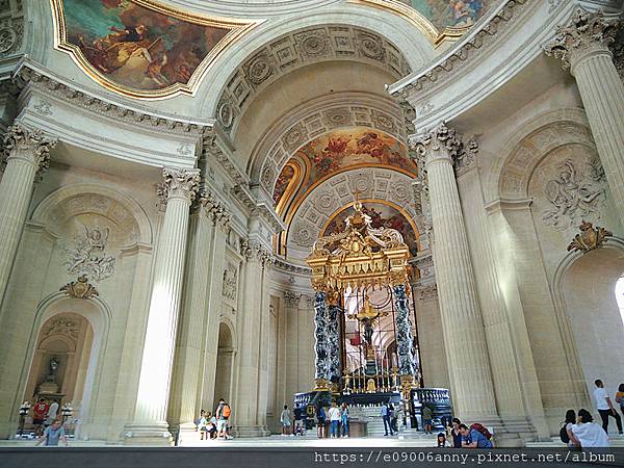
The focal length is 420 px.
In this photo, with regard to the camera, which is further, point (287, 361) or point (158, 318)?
point (287, 361)

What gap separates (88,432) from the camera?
397 inches

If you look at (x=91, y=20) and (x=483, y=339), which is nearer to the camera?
(x=483, y=339)

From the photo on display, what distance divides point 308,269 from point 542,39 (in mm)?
15159

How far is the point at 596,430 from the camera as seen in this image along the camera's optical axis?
484 centimetres

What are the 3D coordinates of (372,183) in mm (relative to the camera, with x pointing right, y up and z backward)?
(3219, 2669, -22375)

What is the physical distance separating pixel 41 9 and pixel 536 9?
39.0 ft

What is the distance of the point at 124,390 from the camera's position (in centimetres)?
1027

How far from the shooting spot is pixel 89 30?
11734mm

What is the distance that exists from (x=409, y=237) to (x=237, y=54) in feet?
40.9

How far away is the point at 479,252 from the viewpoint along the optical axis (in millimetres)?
9148

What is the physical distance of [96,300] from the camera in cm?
1121

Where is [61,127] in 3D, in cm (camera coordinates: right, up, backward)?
(-609, 260, -1030)

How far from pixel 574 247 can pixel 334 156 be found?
46.2 feet

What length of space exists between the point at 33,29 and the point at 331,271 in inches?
513

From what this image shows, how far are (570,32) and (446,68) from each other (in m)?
2.86

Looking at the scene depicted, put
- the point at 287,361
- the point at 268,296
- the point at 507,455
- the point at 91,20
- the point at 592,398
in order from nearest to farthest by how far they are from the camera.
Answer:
the point at 507,455 < the point at 592,398 < the point at 91,20 < the point at 268,296 < the point at 287,361

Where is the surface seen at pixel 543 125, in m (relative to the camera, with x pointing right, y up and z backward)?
(4.86, 2.28, -8.89)

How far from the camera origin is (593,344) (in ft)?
26.9

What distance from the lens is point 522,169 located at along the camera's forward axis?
375 inches

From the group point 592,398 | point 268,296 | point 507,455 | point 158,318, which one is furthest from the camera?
point 268,296

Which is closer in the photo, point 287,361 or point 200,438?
point 200,438

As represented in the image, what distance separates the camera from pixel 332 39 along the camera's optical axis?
45.9 feet
